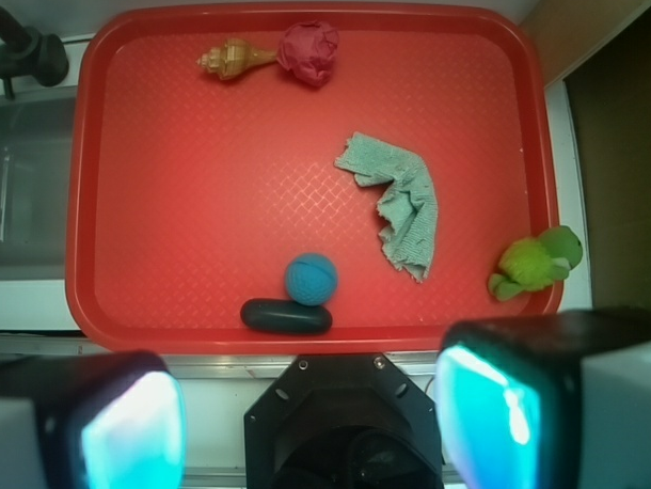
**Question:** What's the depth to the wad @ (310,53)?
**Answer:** 27.8 cm

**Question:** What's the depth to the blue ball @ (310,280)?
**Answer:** 26.5 cm

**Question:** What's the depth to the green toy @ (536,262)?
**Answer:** 27.4 cm

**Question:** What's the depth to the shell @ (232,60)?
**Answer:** 28.3 cm

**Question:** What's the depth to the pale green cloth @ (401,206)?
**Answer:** 28.5 cm

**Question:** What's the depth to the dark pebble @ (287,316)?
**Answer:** 26.6 cm

